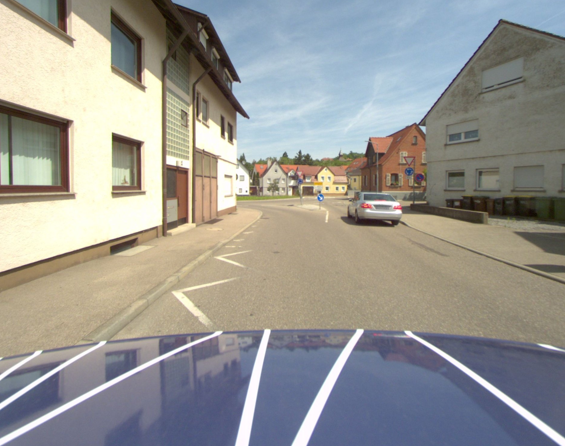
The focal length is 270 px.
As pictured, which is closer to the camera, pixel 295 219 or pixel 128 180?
pixel 128 180

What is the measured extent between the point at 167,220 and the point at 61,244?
4.01m

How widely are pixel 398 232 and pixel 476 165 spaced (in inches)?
362

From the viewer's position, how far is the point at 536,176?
14545 mm

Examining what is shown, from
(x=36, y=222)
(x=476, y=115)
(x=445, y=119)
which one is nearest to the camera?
(x=36, y=222)

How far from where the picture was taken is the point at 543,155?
14.0 m

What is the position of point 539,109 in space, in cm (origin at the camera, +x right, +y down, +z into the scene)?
(1279, -572, 1390)

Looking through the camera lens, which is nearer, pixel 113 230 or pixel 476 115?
pixel 113 230

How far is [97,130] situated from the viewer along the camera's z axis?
17.1 feet

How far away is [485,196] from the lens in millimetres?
16725

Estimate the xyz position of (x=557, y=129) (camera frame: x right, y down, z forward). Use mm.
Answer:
(13054, -4504, 13436)

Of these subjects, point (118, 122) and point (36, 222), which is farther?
point (118, 122)

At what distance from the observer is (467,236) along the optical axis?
1088 centimetres

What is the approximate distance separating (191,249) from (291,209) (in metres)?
19.9

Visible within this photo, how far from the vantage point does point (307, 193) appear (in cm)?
6789

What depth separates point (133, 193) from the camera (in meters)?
6.81

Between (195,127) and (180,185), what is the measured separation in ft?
8.37

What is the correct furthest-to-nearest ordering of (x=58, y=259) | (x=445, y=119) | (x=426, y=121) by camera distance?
(x=426, y=121) > (x=445, y=119) > (x=58, y=259)

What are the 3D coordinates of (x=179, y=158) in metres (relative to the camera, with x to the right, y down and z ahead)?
(-3.66, -2.28, 9.26)

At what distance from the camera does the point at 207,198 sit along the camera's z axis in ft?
40.5

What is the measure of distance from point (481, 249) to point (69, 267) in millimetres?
10504

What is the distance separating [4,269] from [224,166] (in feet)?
40.0

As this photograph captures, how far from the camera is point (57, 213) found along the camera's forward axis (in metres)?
4.47
